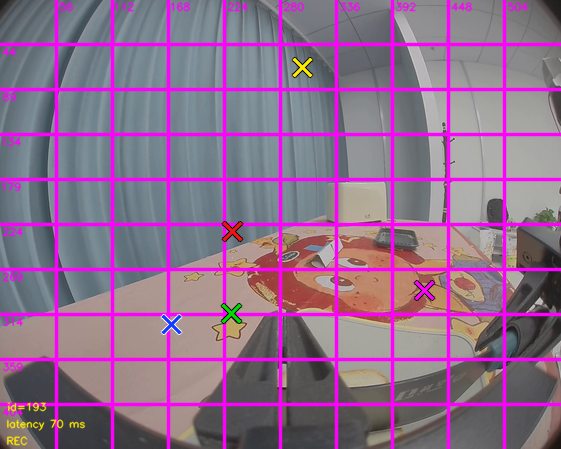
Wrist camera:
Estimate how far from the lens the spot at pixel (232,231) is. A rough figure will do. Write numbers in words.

one hundred centimetres

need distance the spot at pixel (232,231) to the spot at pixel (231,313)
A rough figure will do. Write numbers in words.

eighty-five centimetres

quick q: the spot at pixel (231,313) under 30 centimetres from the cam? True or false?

true

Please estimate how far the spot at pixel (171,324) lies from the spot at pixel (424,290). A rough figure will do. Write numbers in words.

thirty-three centimetres

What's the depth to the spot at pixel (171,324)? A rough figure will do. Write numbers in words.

sixteen centimetres

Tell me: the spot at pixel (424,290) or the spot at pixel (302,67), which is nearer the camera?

the spot at pixel (424,290)

